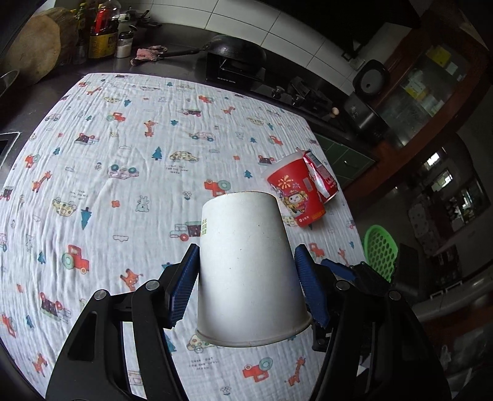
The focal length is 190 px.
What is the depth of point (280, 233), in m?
0.11
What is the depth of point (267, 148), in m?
0.43
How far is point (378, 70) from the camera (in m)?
0.80
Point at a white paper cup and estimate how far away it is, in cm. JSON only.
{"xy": [250, 295], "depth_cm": 8.4}
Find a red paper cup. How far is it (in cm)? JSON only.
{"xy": [288, 176], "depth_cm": 30.5}
